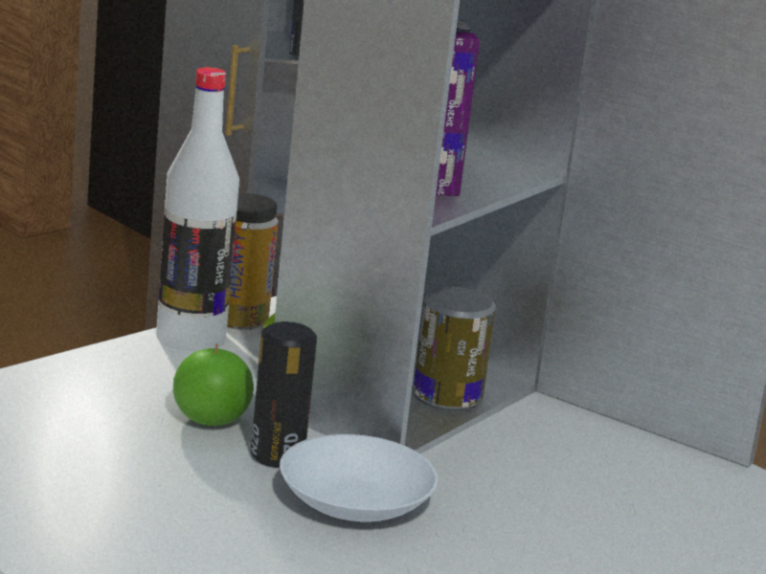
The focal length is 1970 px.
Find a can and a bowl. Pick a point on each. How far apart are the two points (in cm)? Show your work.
Can: pixel (454, 347), depth ≈ 199.6 cm
Bowl: pixel (358, 476), depth ≈ 187.7 cm
Gap across the image ≈ 15.3 cm
Depth gap = 199.6 - 187.7 = 11.9 cm
Total distance = √(gap across the image² + depth gap²) = √(15.3² + 11.9²) = 19.4 cm
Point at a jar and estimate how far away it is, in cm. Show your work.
Location: (253, 261)
Opposite edges: (247, 329), (259, 194)
Size in the image = √((259 - 247)² + (329 - 194)²) = 136 px
Physical size ≈ 14.9 cm
Distance = focal length · physical size / size in the image = 1970 · 14.9 / 136 = 215.8 cm
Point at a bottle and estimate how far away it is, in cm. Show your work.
Location: (199, 228)
Opposite edges: (164, 206), (235, 211)
Size in the image = √((235 - 164)² + (211 - 206)²) = 71 px
Physical size ≈ 7.4 cm
Distance = focal length · physical size / size in the image = 1970 · 7.4 / 71 = 205.3 cm
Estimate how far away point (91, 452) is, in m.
1.877
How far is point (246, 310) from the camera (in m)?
2.163
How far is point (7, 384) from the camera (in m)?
1.991
